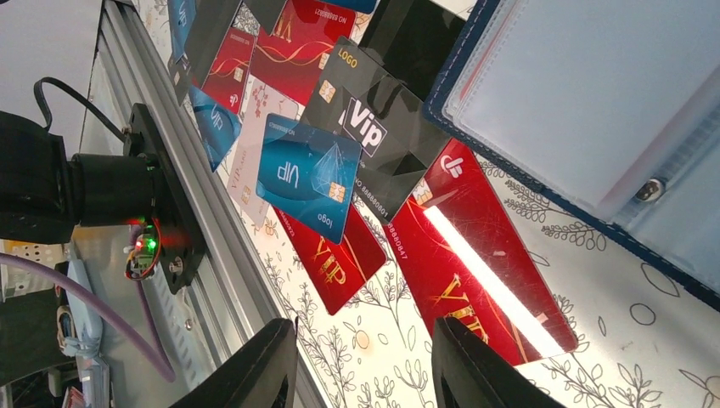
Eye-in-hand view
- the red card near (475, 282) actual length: 8 centimetres
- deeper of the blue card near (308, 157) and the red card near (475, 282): the blue card
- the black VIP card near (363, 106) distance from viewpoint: 18 centimetres
